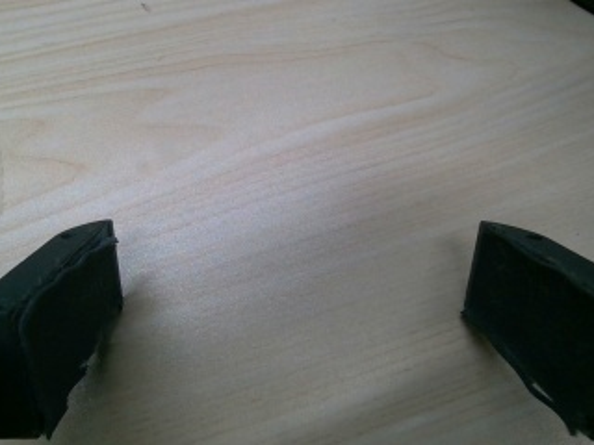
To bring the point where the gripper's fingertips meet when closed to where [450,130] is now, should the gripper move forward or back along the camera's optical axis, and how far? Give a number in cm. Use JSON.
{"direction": "forward", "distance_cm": 2.8}

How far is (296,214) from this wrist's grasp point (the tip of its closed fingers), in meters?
0.012

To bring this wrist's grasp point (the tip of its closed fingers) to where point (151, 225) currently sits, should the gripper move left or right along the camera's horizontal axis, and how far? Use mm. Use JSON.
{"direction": "left", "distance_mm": 41}

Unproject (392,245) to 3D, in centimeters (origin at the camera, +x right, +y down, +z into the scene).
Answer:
(2.7, 0.7, 11.9)

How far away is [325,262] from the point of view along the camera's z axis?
0.374 feet

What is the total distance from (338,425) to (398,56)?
130 mm

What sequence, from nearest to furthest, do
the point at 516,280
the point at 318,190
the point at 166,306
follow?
the point at 516,280 → the point at 166,306 → the point at 318,190

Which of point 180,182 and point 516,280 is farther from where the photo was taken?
point 180,182

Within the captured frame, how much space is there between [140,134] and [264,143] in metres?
0.041

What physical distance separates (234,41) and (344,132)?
0.189ft

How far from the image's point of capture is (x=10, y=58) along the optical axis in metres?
0.137

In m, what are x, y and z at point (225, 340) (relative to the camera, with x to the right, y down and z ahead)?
(-0.018, 0.030, 0.101)

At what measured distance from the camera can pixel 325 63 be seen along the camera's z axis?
5.93 inches

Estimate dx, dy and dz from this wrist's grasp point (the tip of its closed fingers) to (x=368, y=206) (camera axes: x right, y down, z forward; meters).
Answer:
(0.022, -0.012, 0.010)

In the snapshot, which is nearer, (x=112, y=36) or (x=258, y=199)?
(x=258, y=199)

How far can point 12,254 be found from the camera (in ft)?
0.341

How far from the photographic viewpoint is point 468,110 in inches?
5.78

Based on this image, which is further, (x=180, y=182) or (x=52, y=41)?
(x=52, y=41)

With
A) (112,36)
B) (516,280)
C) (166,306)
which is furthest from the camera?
(112,36)

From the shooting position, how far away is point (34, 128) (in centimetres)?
12.4

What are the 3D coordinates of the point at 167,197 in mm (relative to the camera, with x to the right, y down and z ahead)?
(-39, -8, 118)

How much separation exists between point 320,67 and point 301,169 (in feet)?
0.153

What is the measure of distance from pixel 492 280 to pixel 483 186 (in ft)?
0.171

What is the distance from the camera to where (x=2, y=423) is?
59 mm

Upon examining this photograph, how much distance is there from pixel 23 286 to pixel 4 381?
0.014m

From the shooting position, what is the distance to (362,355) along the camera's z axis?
0.338 feet

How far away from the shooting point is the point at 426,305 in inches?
4.37
